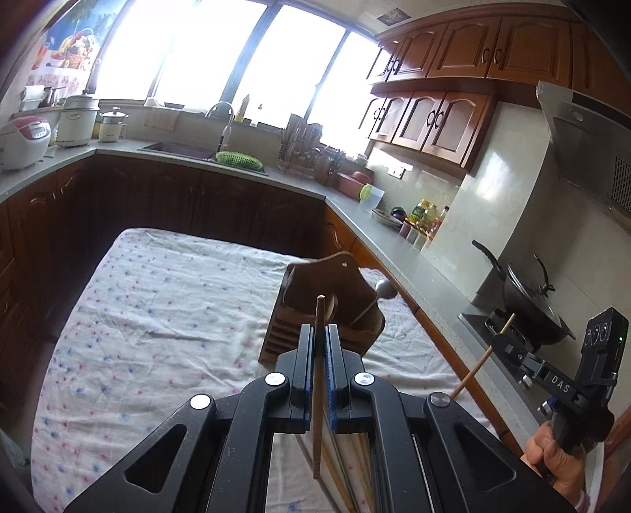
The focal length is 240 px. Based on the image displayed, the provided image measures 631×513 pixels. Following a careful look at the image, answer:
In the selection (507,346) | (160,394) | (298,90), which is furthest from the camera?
(298,90)

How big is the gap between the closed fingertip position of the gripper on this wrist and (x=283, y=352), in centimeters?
22.3

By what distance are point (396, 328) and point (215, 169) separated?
3.671 feet

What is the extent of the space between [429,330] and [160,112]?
199.1 cm

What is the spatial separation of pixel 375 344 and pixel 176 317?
1.269ft

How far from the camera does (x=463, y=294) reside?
0.84 meters

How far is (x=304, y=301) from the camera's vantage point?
1.075ft

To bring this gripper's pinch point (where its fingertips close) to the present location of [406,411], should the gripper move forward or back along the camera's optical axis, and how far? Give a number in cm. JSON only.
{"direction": "back", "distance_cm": 6.6}

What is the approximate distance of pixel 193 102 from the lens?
1.34 metres

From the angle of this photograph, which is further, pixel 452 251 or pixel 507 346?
pixel 452 251

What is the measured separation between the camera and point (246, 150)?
1.53 metres

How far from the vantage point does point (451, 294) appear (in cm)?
78.1

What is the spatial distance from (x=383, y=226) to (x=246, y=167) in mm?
836

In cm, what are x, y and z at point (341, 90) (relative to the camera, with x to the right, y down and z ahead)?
(18.4, -151.6, 163.1)

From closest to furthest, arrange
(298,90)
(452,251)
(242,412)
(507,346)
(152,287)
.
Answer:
(242,412)
(507,346)
(152,287)
(452,251)
(298,90)

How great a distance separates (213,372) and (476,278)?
3.005 feet

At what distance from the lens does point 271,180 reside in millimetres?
1230

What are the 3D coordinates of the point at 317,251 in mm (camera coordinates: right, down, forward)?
(-12, -106, 1352)

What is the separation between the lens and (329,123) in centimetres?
177.6

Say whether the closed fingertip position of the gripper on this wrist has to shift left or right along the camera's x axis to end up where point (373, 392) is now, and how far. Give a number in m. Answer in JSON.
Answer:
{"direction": "right", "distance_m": 0.017}

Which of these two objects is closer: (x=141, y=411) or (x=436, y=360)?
(x=141, y=411)

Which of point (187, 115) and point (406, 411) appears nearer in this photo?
point (406, 411)

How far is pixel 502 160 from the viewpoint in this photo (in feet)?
2.32

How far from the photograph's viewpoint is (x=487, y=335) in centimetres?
58.4

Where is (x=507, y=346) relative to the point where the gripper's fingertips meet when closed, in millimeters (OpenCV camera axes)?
(193, 43, 54)

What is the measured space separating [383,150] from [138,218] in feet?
6.21

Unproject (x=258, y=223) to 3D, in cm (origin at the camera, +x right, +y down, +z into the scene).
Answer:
(-34.8, -26.5, 134.4)
